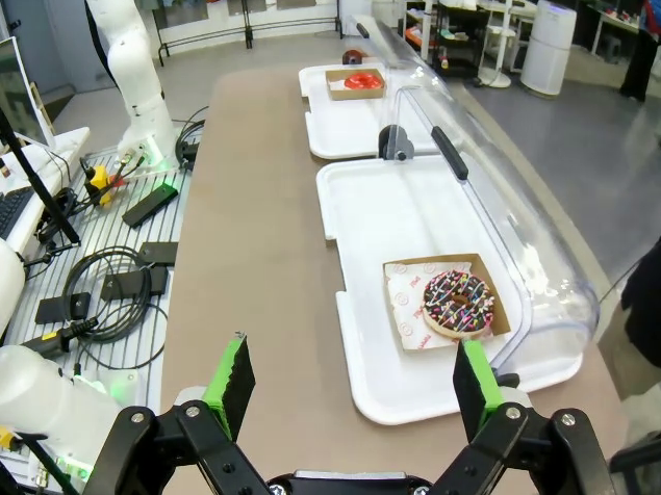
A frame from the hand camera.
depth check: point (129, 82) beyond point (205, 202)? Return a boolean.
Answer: true
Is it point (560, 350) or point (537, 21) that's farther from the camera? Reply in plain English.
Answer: Point (537, 21) is farther.
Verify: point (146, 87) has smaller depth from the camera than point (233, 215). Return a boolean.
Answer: false
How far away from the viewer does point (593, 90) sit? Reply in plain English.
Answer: Depth: 299.6 centimeters.
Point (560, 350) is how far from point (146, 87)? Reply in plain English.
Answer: About 101.7 centimeters.
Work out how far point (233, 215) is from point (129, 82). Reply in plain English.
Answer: Approximately 50.4 centimeters.
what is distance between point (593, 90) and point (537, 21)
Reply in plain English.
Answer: That's roughly 116.8 centimeters.
